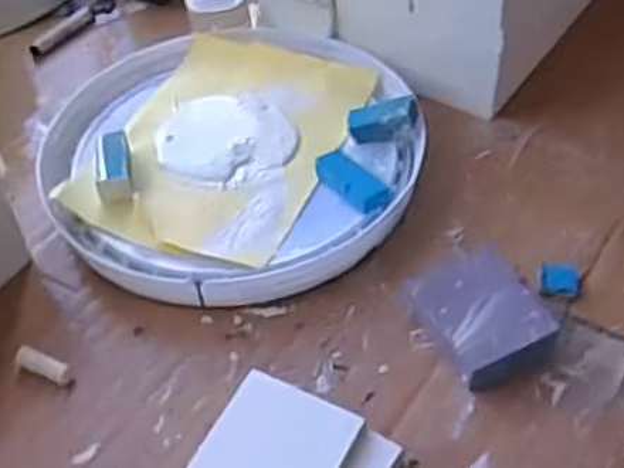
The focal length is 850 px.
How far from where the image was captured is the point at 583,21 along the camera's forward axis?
0.837 metres

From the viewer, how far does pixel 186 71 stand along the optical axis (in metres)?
0.769

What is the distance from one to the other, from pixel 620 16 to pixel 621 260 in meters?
0.318

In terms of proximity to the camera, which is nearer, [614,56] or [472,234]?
[472,234]

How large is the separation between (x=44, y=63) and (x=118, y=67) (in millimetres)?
133

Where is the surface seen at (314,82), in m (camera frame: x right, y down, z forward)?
(0.002, -0.134, 0.754)

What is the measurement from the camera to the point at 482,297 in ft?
1.887

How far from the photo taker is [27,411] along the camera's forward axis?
0.574 m

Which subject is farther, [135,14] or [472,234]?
[135,14]

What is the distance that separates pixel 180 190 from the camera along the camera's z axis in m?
0.666

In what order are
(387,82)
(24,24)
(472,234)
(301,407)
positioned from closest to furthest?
(301,407) → (472,234) → (387,82) → (24,24)

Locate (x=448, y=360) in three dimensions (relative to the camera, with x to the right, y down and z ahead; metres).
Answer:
(0.091, 0.085, 0.567)

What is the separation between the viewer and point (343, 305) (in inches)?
24.09

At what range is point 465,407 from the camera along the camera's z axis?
1.793 feet

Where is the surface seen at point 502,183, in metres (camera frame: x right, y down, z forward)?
(0.154, -0.041, 0.689)

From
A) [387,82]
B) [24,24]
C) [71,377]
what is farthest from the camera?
[24,24]

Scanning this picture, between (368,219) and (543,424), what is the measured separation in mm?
194

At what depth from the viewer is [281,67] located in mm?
769

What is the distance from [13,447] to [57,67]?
442 mm

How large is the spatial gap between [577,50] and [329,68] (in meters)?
0.239

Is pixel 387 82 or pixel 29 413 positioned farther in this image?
pixel 387 82

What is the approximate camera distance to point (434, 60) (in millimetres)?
736

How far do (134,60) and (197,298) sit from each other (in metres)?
0.282
